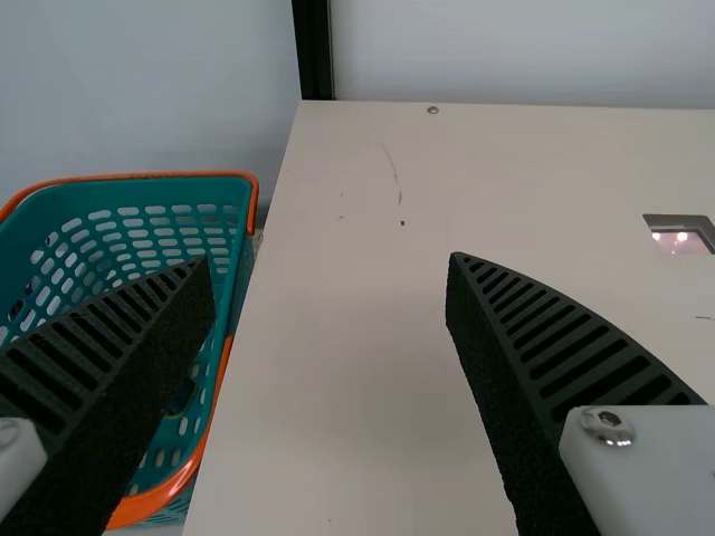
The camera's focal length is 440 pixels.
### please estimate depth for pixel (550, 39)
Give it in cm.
about 53.5 cm

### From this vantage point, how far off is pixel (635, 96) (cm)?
about 58.9 cm

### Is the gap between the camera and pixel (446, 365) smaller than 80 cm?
yes

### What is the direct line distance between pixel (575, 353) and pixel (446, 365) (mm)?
about 233 mm

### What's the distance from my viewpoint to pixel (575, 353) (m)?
about 0.088 m

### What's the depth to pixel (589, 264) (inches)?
about 14.8 in

